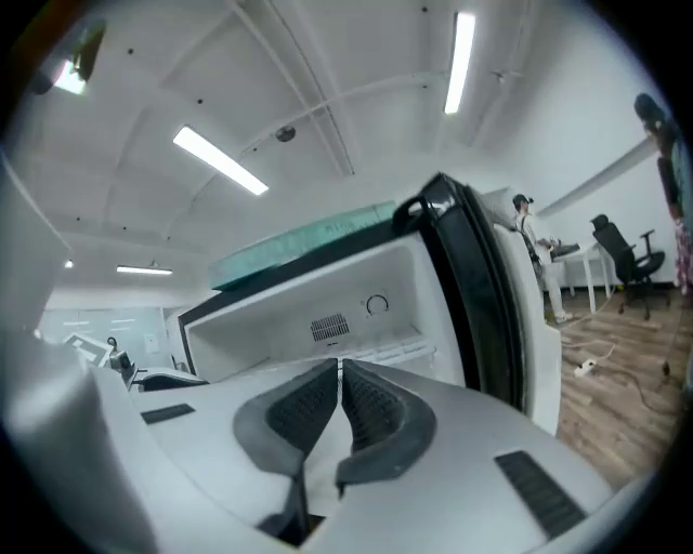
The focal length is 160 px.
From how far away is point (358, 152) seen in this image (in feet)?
7.520

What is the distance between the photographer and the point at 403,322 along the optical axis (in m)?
0.317

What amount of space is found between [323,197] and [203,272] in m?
2.856

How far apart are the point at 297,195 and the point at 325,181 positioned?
589 millimetres

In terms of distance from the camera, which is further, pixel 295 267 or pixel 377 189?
pixel 377 189

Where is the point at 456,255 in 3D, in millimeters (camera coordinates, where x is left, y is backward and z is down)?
(-75, -98, -15)

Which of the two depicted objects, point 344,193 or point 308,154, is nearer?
point 308,154

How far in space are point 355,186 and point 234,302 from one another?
119.37 inches

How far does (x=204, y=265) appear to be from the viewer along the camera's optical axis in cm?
272.7

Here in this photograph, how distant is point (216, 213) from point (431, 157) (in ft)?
12.827

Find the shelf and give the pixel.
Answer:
(401, 352)

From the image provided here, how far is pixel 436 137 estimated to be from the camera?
6.884 ft

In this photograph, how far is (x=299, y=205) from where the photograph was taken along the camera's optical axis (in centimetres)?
280.8

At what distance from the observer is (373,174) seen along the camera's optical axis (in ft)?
8.550

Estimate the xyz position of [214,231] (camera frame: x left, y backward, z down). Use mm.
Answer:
(2417, -2498, -874)

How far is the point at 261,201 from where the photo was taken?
8.764ft

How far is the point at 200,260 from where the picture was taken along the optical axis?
2725 mm

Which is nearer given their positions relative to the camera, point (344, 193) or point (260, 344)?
point (260, 344)
